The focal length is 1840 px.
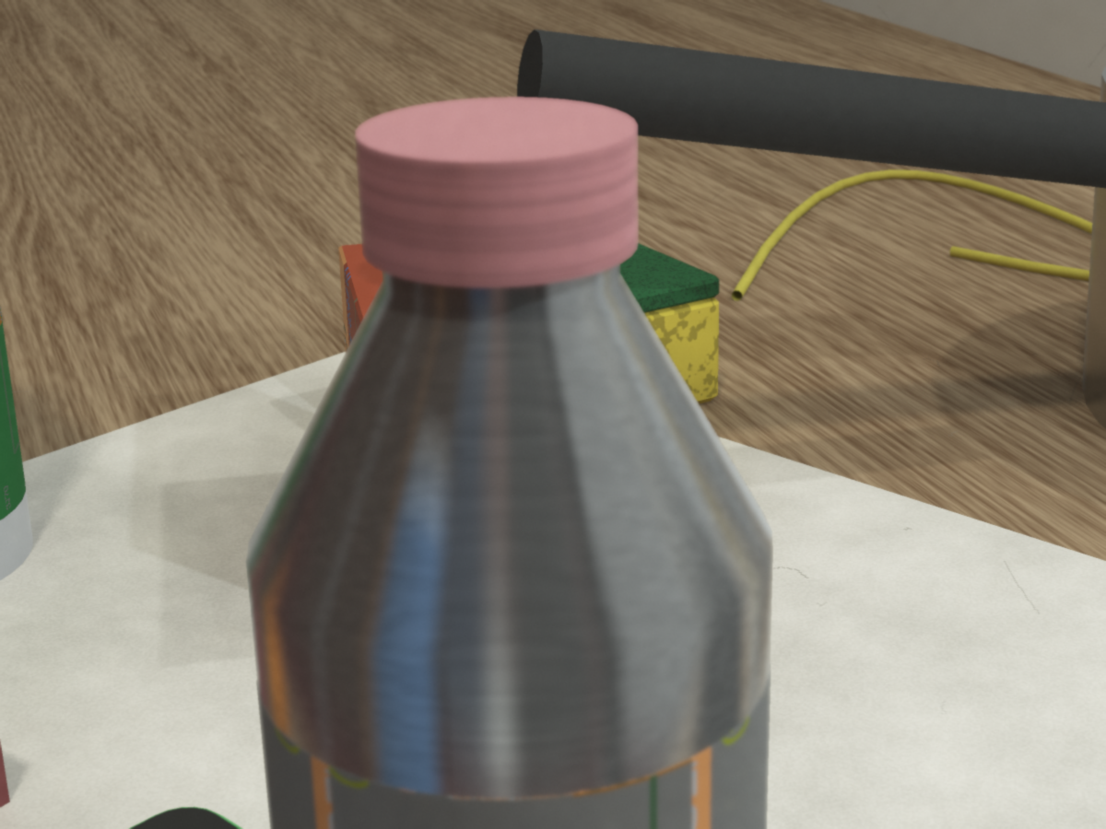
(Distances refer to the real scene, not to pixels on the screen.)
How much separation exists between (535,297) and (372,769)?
53mm

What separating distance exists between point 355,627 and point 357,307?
0.25 metres

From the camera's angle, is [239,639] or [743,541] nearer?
[743,541]

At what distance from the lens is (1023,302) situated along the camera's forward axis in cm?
63.0

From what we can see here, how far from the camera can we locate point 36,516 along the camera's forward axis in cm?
48.5

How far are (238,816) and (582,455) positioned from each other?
19.1 centimetres

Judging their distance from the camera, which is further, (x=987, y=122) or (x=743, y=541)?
(x=987, y=122)

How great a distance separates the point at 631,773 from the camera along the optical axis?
0.636 feet

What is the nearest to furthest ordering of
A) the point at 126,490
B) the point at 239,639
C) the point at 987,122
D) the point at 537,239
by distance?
the point at 537,239
the point at 239,639
the point at 987,122
the point at 126,490

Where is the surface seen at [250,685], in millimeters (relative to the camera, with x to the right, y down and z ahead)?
(-66, 59, 401)

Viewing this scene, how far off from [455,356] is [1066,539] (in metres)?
0.30

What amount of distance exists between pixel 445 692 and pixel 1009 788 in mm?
202

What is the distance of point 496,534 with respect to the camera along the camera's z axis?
0.19m

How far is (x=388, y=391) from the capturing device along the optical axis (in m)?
0.19

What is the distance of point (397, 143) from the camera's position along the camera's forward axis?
0.19 metres

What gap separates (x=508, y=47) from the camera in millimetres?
1082

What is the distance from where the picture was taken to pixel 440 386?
0.624 ft

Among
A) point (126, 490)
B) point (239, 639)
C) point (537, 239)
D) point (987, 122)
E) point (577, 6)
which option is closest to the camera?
point (537, 239)

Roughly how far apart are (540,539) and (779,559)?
27.1cm

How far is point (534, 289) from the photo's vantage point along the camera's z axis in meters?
0.19

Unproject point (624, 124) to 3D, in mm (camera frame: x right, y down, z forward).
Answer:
(8, -31, 196)

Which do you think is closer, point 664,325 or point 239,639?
point 239,639

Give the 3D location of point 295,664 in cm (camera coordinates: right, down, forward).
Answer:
(-2.8, 2.7, 19.7)
